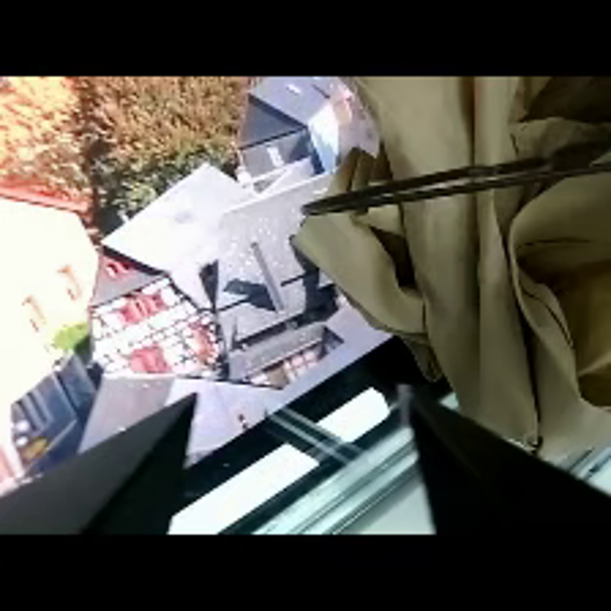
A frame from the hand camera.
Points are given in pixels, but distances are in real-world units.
As the crow flies, the point at 17,170 to the point at 410,486 is 30.7 centimetres.
The actual distance between the point at 42,203 and the point at 135,165 is close to 4.8 centimetres.
The camera sees the point at 257,276 at a depth of 36.3 centimetres.
Taking depth into account, the point at 181,225 and the point at 257,276 are 5.2 centimetres apart.
In this image, the depth of the point at 135,165 is roughly 32.2 centimetres.
From the viewpoint of this photo, the point at 181,225 is 33.8 centimetres away.
